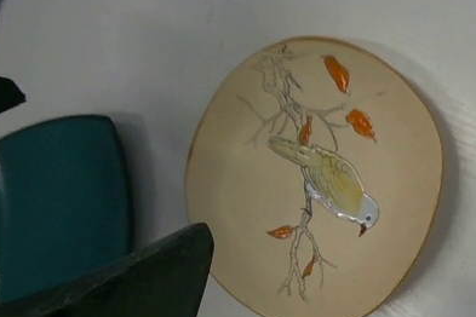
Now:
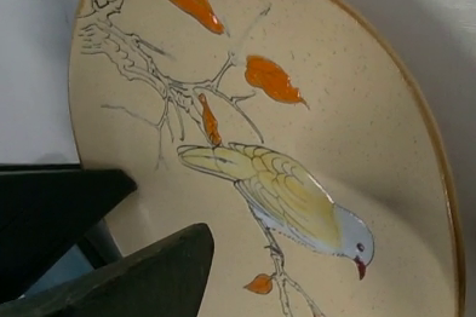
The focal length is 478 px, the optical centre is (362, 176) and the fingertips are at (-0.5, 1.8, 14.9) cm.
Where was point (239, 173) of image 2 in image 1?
[308, 162]
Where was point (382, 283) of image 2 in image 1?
[372, 240]
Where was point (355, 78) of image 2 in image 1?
[412, 139]
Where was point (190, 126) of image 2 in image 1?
[290, 128]
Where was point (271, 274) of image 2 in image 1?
[295, 226]
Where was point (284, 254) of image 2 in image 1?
[312, 215]
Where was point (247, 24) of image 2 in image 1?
[364, 95]
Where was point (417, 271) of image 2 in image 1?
[399, 236]
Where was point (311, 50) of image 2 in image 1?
[394, 119]
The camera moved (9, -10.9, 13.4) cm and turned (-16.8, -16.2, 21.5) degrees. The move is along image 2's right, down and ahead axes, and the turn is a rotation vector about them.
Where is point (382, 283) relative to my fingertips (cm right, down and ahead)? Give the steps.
Same point in image 1: (372, 240)
Lens distortion: small
Corrected for the turn = (372, 240) rotated by (16.8, 16.2, -21.5) degrees = (507, 66)
Parallax in y = 66 - 283 = -217 px
Pixels from centre = 66 - 176 = -110 px
Depth = (focal length * move down - pixels from centre * move ahead) / parallax = (478 * (-10.9) - (-110) * 13.4) / (-217) = (-5210.2 - (-1474)) / (-217) = -3736.2 / (-217) = 17.2 cm
Right of the camera = (x - centre x) * depth / focal length = (382 - 362) * 17.2 / 478 = 0.7 cm
Down from the camera = (y - centre y) * depth / focal length = (283 - 176) * 17.2 / 478 = 3.9 cm
From the fingertips = (right, down, depth) - fingertips = (0.7, 3.9, 17.2) - (-0.5, 1.8, 14.9) = (1.2, 2.1, 2.3) cm
Would closing now pinch that exact spot? no
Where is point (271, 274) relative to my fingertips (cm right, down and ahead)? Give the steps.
Same point in image 1: (295, 226)
Lens distortion: small
Corrected for the turn = (295, 226) rotated by (16.8, 16.2, -21.5) degrees = (426, 83)
Parallax in y = 83 - 274 = -191 px
Pixels from centre = 83 - 176 = -93 px
Depth = (focal length * move down - pixels from centre * move ahead) / parallax = (478 * (-10.9) - (-93) * 13.4) / (-191) = (-5210.2 - (-1246.2)) / (-191) = -3964 / (-191) = 20.8 cm
Right of the camera = (x - centre x) * depth / focal length = (271 - 362) * 20.8 / 478 = -4.0 cm
Down from the camera = (y - centre y) * depth / focal length = (274 - 176) * 20.8 / 478 = 4.3 cm
From the fingertips = (right, down, depth) - fingertips = (-4.0, 4.3, 20.8) - (-0.5, 1.8, 14.9) = (-3.5, 2.5, 5.9) cm
Would closing now pinch that exact spot? no
